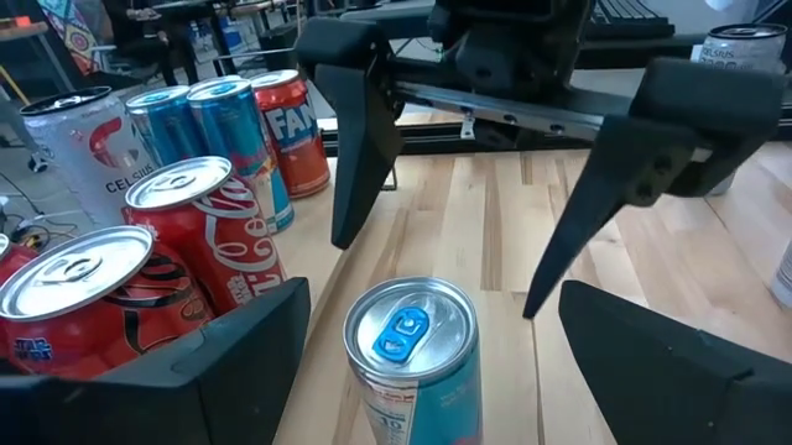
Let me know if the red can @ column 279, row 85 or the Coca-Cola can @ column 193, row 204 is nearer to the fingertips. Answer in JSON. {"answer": "Coca-Cola can"}
